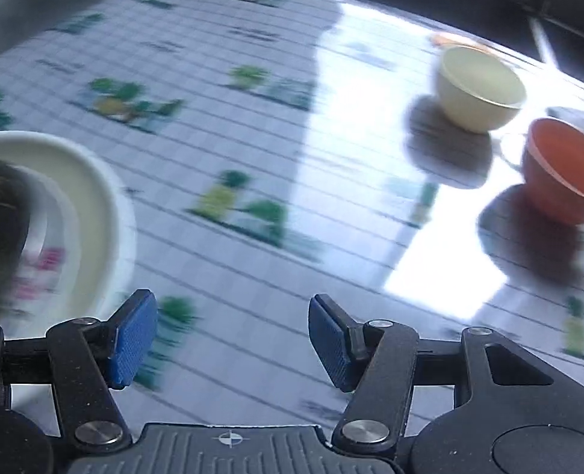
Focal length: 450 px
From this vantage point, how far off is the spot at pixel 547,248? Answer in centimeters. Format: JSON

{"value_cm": 34.5}

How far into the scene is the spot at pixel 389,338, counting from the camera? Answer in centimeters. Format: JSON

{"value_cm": 9.4}

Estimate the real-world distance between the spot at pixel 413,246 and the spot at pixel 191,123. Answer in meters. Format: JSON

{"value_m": 0.215}

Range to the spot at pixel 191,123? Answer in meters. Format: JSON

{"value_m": 0.381}

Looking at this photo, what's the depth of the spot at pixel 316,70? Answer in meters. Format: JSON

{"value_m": 0.465}

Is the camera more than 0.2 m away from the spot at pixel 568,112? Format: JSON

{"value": true}

